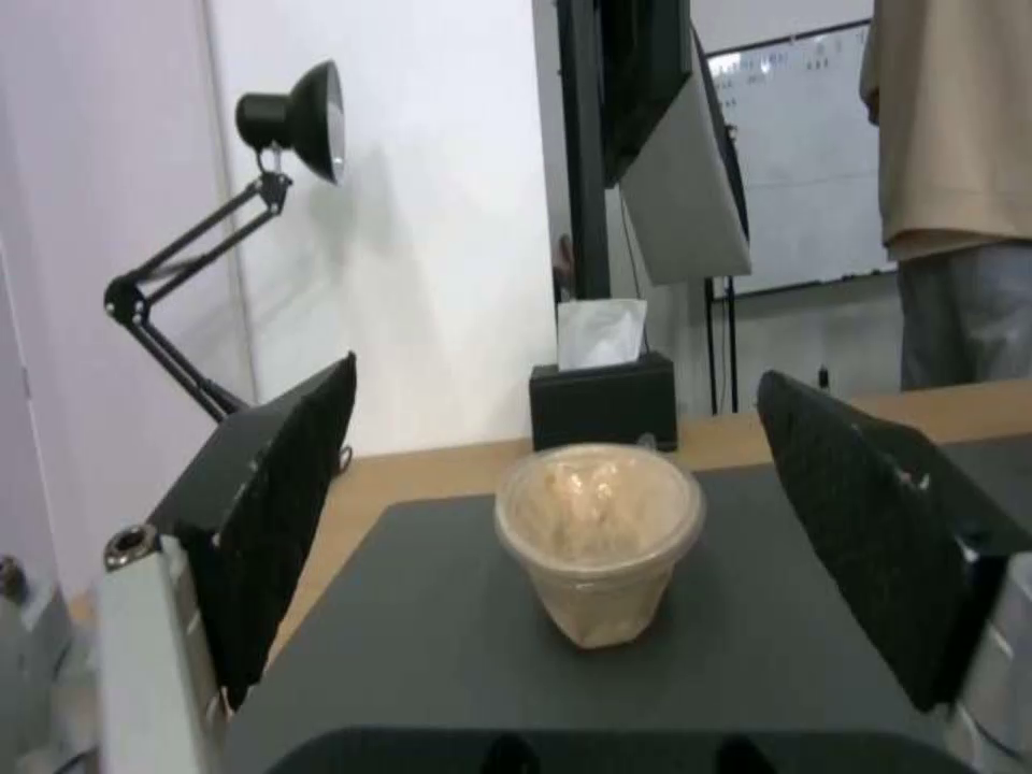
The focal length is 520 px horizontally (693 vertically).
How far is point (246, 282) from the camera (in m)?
0.916
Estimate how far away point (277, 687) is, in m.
0.373
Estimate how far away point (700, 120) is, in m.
1.650
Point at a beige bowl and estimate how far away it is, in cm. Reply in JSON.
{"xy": [600, 519], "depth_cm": 46.2}
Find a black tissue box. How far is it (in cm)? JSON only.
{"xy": [614, 404], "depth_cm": 71.9}
